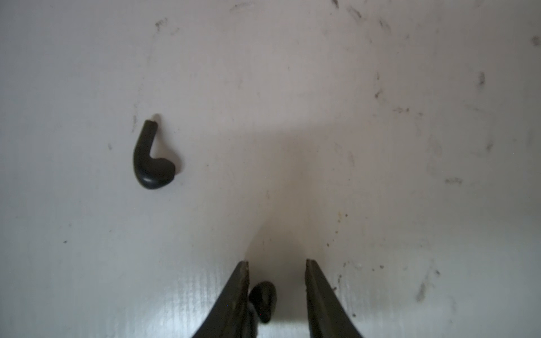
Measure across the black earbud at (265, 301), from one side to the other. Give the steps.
Physical size ≈ 1.2 cm
Opposite edges: (254, 308), (276, 295)
Apparent size = √((276 - 254)² + (308 - 295)²) = 26 px
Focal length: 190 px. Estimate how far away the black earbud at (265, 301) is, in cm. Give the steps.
Depth = focal length · physical size / apparent size = 190 · 1.2 / 26 = 8.8 cm
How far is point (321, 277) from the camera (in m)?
0.082
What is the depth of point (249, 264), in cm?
9.9
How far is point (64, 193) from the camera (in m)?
0.096
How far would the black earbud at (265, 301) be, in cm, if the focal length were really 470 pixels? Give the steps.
Depth = focal length · physical size / apparent size = 470 · 1.2 / 26 = 21.7 cm
